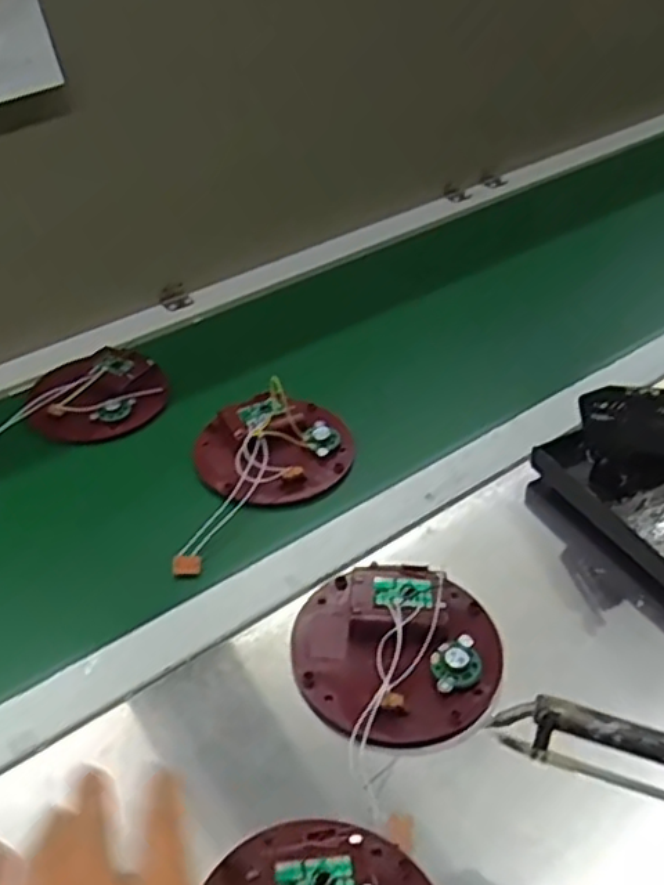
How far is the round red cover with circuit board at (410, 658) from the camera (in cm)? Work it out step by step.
Opposite edges: (290, 656), (503, 656)
Real size ≈ 12.6 cm
Apparent size = 503 - 290 = 213 px
Focal length ≈ 810 px
Distance = focal length × real size / apparent size = 810 × 12.6 / 213 = 47.9 cm
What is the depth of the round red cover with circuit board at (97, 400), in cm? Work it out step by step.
Opposite edges: (30, 426), (162, 370)
Real size ≈ 12.4 cm
Apparent size = √((162 - 30)² + (426 - 370)²) = 143 px
Distance = focal length × real size / apparent size = 810 × 12.4 / 143 = 70.2 cm
